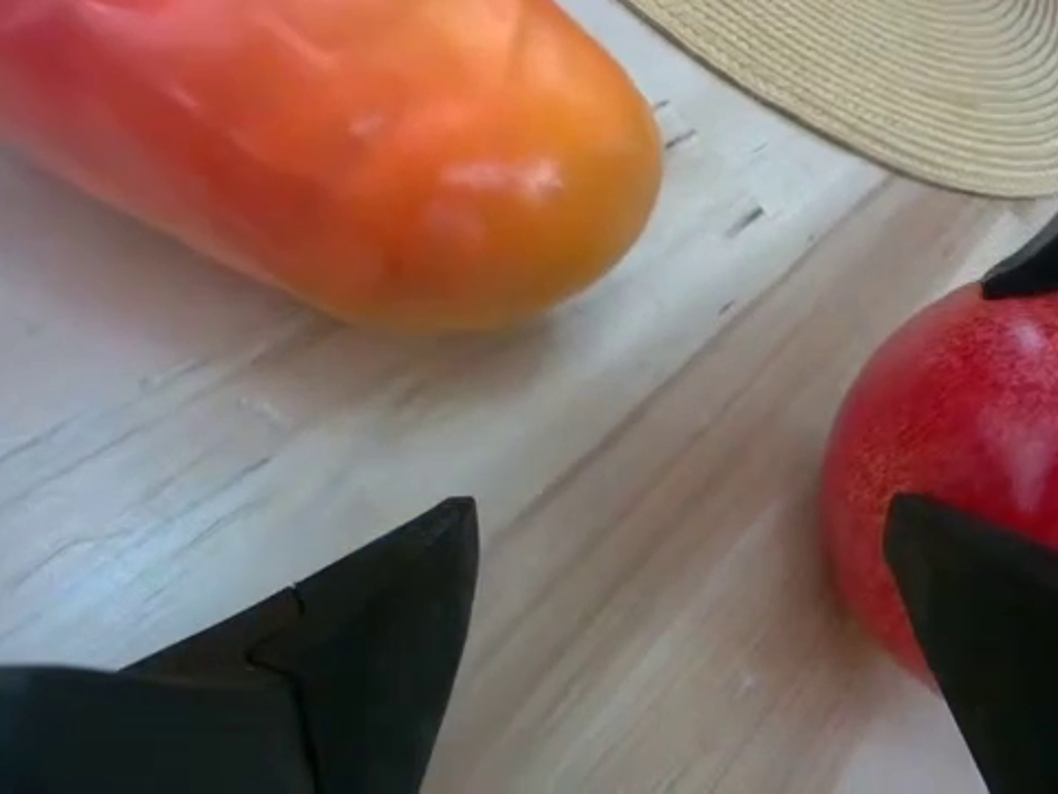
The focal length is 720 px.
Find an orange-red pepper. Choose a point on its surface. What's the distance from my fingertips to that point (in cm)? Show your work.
Where the fingertips would meet: pixel (685, 529), depth ≈ 11.0 cm
Orange-red pepper: pixel (395, 151), depth ≈ 8.8 cm
Ahead = object depth - fingertip depth = 8.8 - 11.0 = -2.2 cm
Right of the fingertips ≈ -3.8 cm
Down from the fingertips ≈ -5.1 cm
Distance = √(ahead² + right² + down²) = √((-2.2)² + (-3.8)² + (-5.1)²) = 6.7 cm
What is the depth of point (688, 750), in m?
0.122
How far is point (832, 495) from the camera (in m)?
0.132
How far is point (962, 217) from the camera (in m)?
0.226
